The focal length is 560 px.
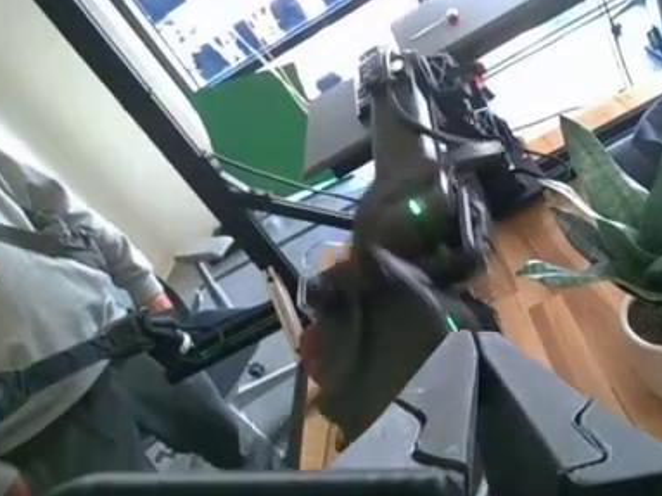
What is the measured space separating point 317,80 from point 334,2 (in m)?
0.49

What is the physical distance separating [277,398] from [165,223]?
116.5 cm

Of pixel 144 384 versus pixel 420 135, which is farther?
pixel 144 384

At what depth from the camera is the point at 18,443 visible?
3.645 feet

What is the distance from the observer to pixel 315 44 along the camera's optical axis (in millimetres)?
3636

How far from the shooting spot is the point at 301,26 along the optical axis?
3675 mm

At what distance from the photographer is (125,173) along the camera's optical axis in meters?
3.02

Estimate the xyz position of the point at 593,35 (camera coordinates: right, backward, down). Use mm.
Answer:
(1601, -3206, -1309)

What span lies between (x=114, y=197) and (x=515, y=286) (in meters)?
2.57

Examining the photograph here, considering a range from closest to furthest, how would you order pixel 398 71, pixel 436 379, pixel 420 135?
pixel 436 379, pixel 420 135, pixel 398 71

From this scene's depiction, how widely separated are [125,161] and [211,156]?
2.40 m

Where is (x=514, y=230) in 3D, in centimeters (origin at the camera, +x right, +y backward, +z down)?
(26.4, -77.6, -2.5)

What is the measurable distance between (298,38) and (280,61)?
0.18 meters

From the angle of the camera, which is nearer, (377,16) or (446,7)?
(446,7)

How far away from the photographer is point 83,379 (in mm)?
1153

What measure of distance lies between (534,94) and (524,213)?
8.571 feet

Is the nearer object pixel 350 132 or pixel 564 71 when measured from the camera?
pixel 350 132

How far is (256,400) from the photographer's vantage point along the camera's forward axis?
7.531 ft

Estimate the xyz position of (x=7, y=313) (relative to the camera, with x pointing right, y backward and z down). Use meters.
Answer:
(-0.522, -1.016, 0.109)

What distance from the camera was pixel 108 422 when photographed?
1.18m

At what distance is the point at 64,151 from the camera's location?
9.665 feet

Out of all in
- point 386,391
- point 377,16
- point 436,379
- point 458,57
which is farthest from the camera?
point 377,16

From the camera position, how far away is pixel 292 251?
91.1 cm
